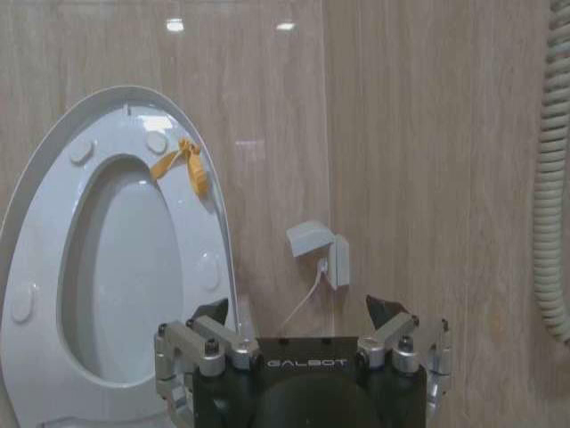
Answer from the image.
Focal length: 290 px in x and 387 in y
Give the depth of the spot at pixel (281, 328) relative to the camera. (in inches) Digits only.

32.9

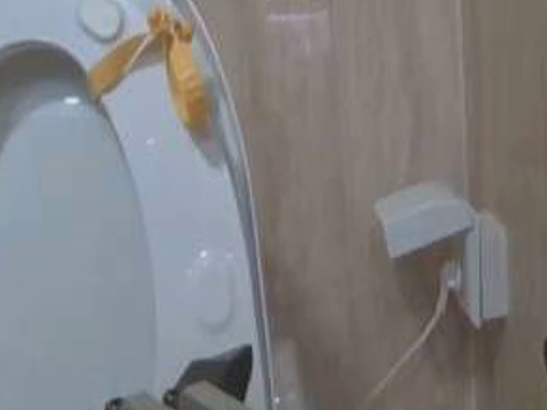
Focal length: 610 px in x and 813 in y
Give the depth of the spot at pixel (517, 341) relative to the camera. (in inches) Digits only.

26.0

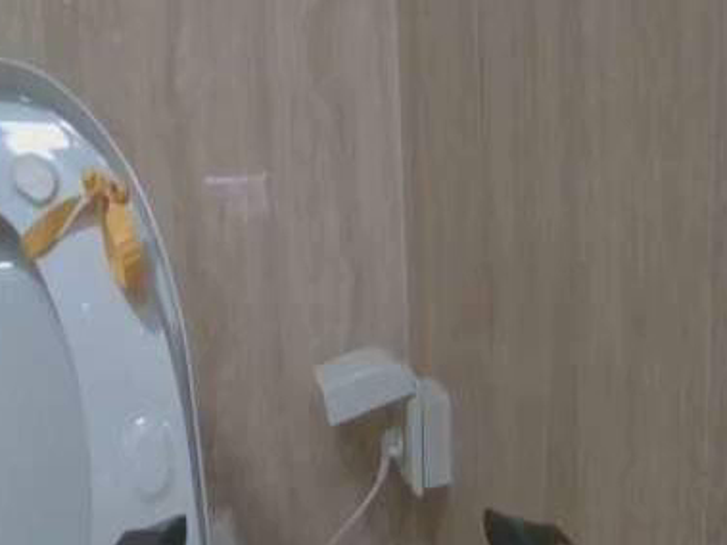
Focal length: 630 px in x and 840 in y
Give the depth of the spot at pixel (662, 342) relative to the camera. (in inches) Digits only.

16.0

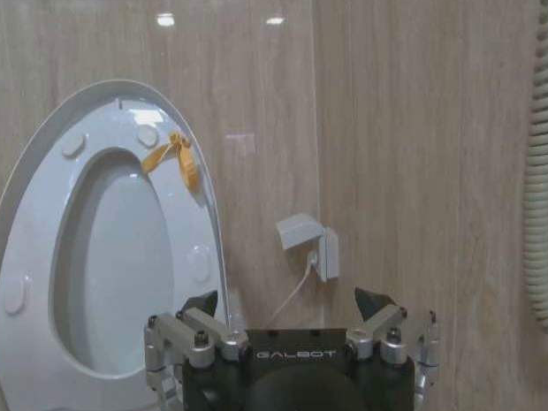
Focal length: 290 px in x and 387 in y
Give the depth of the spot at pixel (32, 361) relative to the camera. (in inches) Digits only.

18.3

